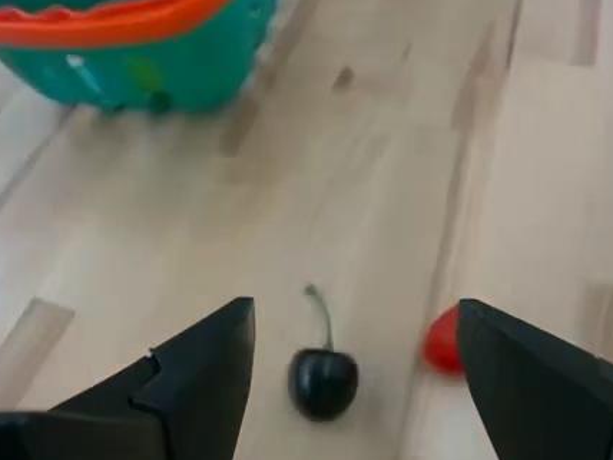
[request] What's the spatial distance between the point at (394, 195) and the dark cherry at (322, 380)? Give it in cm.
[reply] Approx. 9.5 cm.
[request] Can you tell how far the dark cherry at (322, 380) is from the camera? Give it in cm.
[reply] Approx. 15.9 cm.
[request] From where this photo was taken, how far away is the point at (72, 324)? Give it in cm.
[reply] Approx. 19.8 cm.
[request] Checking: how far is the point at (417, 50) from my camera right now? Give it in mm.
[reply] Approx. 261 mm.
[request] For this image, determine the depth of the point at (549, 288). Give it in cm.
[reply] Approx. 18.8 cm.
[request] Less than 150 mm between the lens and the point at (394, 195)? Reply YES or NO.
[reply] NO.
